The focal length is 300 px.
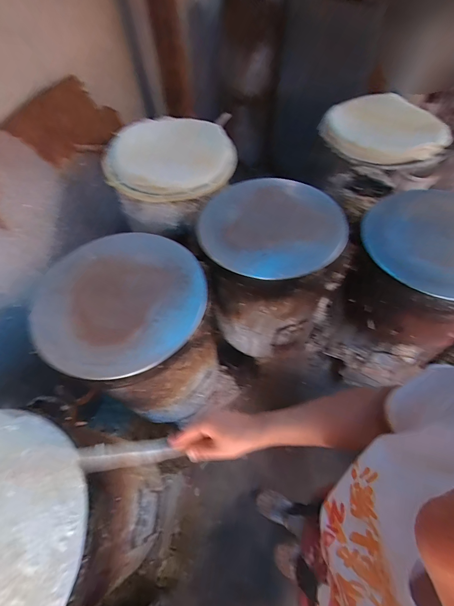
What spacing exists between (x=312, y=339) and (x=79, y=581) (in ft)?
3.013

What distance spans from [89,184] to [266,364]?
3.435 ft

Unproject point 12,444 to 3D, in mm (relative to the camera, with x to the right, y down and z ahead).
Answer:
(-357, 235, 495)

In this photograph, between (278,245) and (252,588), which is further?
(252,588)

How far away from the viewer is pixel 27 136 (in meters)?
0.910

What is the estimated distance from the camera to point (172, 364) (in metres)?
0.609

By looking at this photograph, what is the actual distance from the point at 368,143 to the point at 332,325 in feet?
1.910

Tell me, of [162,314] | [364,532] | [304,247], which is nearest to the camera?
[364,532]

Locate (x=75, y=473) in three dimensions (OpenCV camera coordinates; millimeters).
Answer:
(-238, 269, 470)

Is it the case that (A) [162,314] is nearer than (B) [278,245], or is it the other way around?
(A) [162,314]

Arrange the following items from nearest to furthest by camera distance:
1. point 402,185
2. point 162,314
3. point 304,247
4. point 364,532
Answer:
point 364,532, point 162,314, point 304,247, point 402,185

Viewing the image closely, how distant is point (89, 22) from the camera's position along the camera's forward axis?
42.80 inches

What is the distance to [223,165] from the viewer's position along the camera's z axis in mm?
953

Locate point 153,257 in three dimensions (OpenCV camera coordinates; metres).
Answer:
(-0.180, -0.111, 0.733)

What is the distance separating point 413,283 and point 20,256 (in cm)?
108.4

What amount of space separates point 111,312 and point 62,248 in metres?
0.582

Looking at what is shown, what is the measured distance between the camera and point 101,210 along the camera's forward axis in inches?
46.66

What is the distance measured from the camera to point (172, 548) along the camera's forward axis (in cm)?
108.4

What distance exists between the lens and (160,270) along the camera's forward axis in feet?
2.350

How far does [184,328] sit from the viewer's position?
0.619m

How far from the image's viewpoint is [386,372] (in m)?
1.023

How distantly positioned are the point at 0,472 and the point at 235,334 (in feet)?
2.256

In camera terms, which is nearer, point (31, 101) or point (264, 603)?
point (31, 101)
